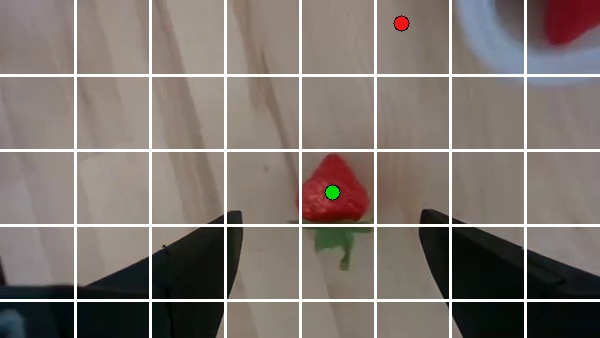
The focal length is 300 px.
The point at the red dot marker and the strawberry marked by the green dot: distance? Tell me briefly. About 8.5 cm.
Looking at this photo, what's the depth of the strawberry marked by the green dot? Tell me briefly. It's about 12.7 cm away.
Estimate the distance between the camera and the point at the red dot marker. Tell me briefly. That's 13.9 cm.
